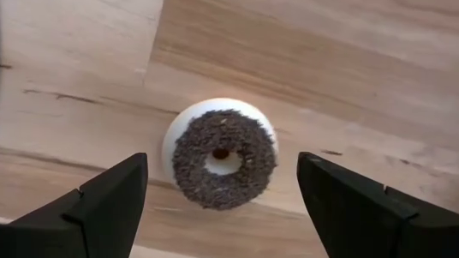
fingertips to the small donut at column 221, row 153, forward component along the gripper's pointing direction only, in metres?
0.011 m.

